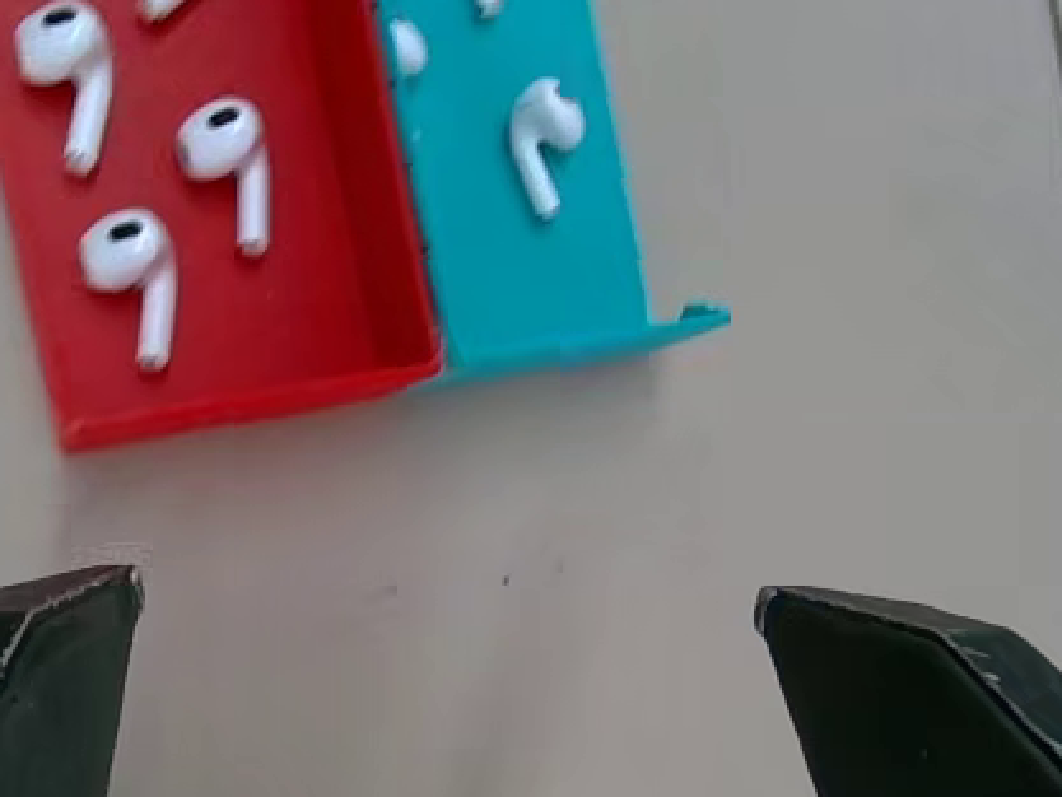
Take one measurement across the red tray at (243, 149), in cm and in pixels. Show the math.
True span ~ 7.8 cm
Edge pixels: (6, 197), (393, 119)
Span in pixels = sqrt((393 - 6)**2 + (197 - 119)**2) = 395 px
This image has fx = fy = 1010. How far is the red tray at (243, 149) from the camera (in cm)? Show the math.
Depth = focal length * true span / span in pixels = 1010 * 7.8 / 395 = 19.9 cm
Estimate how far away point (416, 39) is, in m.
0.221
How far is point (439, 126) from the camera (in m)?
0.230
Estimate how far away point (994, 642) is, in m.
0.074
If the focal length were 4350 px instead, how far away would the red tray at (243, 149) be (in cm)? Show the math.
Depth = focal length * true span / span in pixels = 4350 * 7.8 / 395 = 85.9 cm
